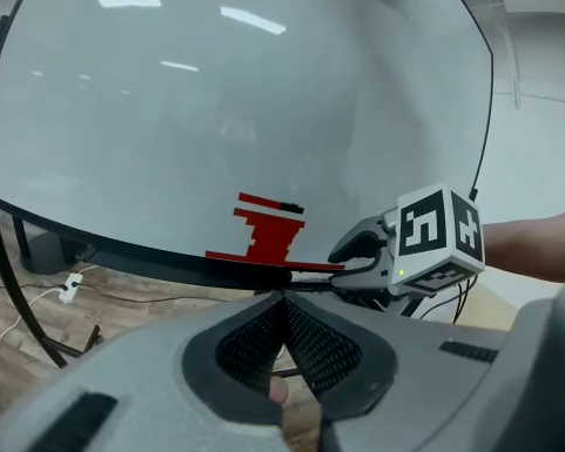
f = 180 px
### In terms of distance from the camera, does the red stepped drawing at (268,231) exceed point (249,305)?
yes

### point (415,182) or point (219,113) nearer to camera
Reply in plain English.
Should be point (219,113).

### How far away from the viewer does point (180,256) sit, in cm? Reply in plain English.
22.5 centimetres, roughly.

